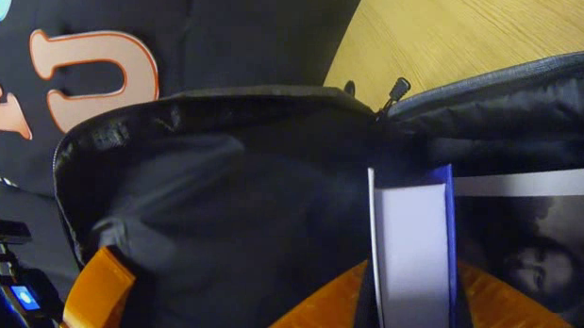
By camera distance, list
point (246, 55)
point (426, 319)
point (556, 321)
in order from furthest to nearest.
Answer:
point (246, 55) → point (426, 319) → point (556, 321)

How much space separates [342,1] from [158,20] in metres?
0.334

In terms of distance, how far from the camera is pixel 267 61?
20.67 inches

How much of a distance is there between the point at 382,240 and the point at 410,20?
356 millimetres

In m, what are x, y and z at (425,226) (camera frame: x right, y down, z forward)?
(0.051, 0.029, 0.109)

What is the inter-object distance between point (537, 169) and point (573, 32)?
0.127 metres

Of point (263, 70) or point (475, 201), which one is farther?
point (263, 70)

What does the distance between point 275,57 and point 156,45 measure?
232 millimetres

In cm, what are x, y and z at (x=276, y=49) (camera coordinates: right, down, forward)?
(-3.9, -22.8, 51.3)

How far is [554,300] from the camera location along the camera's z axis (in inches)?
5.17

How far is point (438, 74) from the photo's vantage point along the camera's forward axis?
0.963ft

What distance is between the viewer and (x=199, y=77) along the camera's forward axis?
0.551 m

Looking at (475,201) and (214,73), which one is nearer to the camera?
(475,201)

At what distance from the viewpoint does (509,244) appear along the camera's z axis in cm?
17.4

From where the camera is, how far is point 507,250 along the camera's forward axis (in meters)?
0.176

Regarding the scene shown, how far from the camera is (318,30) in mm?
504

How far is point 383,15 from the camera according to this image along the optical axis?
1.336 feet

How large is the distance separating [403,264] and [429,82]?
276mm

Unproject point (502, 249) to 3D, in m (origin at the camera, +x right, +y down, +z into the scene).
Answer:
(0.152, 0.079, 0.180)

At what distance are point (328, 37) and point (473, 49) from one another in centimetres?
32.9

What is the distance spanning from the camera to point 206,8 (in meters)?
0.440

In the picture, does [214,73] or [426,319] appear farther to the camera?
[214,73]

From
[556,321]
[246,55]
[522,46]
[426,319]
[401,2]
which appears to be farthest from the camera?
[246,55]
